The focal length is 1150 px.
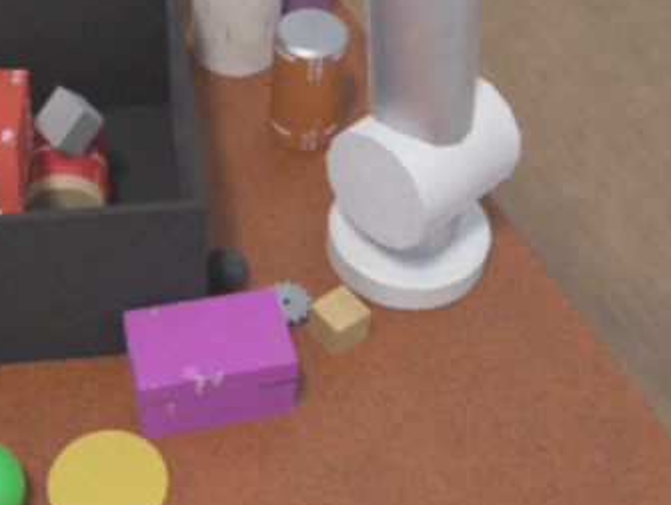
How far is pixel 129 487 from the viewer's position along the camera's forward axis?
838mm

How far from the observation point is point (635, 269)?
80.77 inches

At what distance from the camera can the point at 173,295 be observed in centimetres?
87.0

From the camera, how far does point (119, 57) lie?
3.458 feet

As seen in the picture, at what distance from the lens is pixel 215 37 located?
1116 millimetres

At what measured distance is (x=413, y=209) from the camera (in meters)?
0.877

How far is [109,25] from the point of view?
1.024 meters

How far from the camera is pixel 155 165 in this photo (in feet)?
3.461

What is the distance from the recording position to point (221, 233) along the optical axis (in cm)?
101.2
